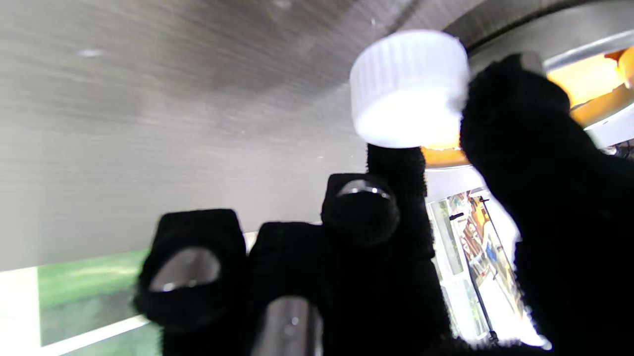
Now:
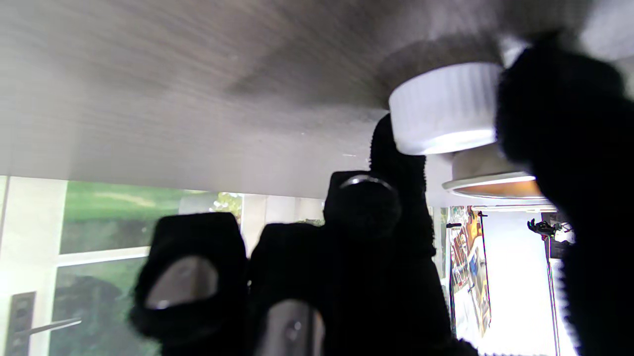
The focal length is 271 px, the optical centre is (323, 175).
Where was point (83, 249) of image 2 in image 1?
[67, 336]
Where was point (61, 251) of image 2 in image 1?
[43, 343]
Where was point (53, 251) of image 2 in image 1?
[34, 345]
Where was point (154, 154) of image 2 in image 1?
[99, 209]
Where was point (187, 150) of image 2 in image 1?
[128, 194]
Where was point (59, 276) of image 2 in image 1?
out of view
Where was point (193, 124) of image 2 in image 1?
[108, 160]
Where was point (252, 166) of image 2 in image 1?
[210, 198]
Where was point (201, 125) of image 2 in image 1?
[116, 158]
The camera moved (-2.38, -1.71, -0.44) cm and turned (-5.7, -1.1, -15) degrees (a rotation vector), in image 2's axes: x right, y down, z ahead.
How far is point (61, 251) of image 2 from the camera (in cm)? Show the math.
In image 1: (43, 343)
Lens distortion: too large to triangulate
Estimated depth: about 27.7 cm
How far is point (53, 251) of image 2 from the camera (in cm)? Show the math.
In image 1: (34, 345)
Lens distortion: too large to triangulate
Estimated depth: about 27.3 cm
